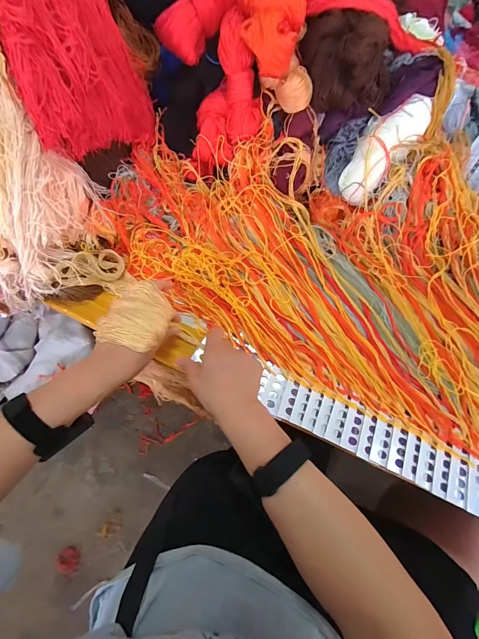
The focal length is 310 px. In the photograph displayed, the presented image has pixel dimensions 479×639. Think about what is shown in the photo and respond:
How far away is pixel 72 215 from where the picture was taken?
0.458 meters

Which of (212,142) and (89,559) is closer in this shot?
(212,142)

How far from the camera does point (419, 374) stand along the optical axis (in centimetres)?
41.3

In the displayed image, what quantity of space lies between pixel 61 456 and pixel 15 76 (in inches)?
39.05

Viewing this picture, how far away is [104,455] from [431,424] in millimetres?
945

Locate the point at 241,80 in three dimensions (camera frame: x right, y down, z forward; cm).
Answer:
(0.3, -34.5, 44.1)

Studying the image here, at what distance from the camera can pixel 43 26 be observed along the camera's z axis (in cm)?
33.8

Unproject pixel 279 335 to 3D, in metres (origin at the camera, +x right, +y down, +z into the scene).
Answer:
(0.060, 0.023, 0.450)

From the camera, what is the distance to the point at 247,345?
1.493 feet

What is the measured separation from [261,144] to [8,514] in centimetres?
115.7

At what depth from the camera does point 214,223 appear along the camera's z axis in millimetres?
500

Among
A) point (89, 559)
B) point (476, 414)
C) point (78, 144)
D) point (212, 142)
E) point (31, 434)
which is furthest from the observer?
point (89, 559)

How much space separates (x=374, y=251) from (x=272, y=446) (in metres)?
0.337

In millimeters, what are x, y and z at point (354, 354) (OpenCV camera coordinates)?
(161, 49, 428)

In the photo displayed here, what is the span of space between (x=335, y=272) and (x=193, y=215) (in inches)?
9.92

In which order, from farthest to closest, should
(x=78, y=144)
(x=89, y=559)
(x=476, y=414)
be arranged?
(x=89, y=559), (x=78, y=144), (x=476, y=414)

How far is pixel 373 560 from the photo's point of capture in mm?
260

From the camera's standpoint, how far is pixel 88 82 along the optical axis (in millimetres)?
387

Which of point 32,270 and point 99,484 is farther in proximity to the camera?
point 99,484

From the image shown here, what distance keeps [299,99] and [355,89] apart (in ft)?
0.242

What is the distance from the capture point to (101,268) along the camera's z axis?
503 mm

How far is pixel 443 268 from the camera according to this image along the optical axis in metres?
0.456

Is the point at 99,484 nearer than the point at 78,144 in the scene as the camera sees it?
No
